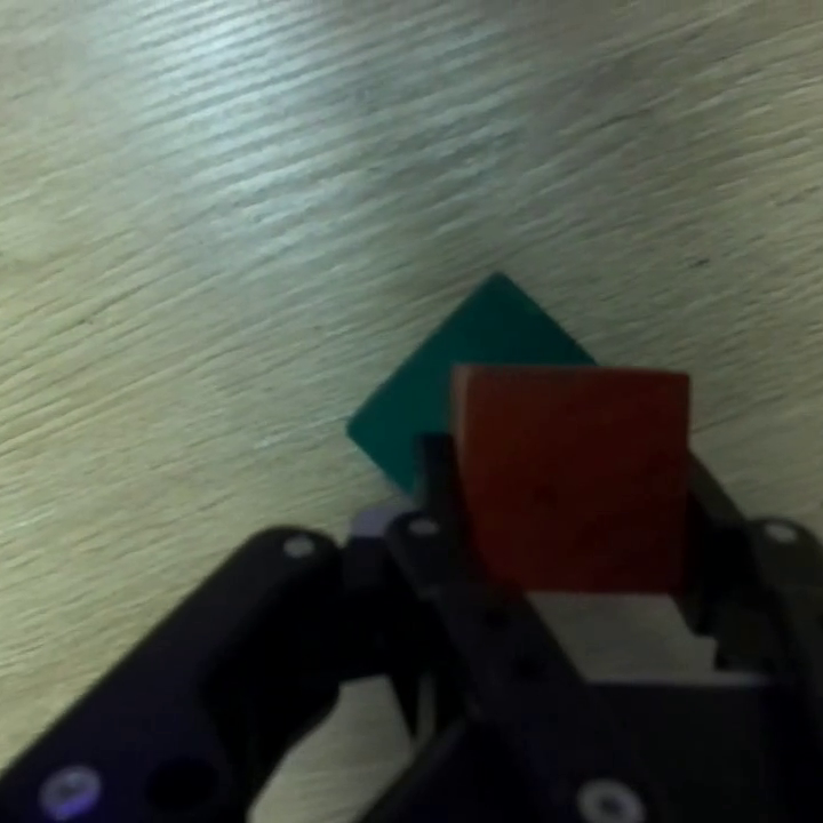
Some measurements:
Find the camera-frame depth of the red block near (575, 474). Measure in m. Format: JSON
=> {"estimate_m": 0.146}
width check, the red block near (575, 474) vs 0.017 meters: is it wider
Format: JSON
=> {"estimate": true}
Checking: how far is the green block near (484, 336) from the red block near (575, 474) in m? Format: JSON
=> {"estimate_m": 0.051}
